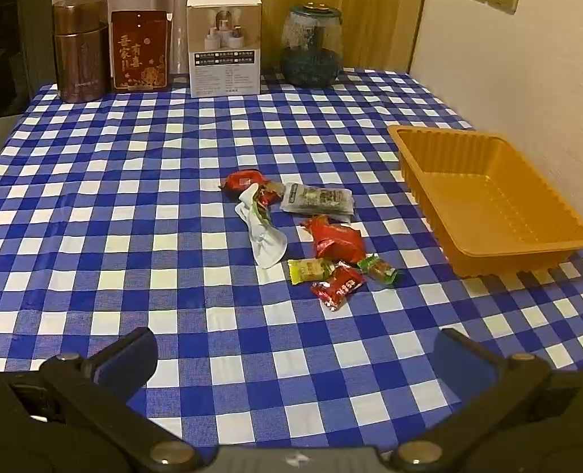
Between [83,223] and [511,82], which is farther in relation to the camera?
[511,82]

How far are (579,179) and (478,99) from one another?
290 mm

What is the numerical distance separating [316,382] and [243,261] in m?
0.159

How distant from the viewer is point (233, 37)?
69.6cm

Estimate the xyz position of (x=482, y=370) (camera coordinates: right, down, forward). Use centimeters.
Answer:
(4.9, 3.5, 9.8)

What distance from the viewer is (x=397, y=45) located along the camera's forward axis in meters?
0.919

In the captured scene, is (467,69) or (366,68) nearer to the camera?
(467,69)

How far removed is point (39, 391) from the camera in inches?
3.06

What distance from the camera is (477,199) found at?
1.889ft

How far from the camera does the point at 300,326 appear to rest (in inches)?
15.26

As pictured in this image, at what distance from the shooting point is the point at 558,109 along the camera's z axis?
54.9 centimetres

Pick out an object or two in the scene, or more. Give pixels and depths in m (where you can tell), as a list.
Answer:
- white wrapper [266, 238]: 0.460 m
- yellow candy [309, 269]: 0.430 m
- glass jar [312, 43]
- orange tray [506, 241]
- grey packet [317, 199]: 0.506 m
- green candy [379, 269]: 0.434 m

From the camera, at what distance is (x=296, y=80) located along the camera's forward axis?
81.6 cm

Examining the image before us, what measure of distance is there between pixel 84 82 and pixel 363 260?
61.7 centimetres

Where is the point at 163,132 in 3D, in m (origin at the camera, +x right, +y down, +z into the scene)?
(-0.206, -0.167, 0.647)

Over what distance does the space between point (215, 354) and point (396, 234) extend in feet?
0.864

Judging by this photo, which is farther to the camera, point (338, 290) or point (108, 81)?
point (108, 81)

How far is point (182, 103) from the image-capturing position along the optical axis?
732 millimetres
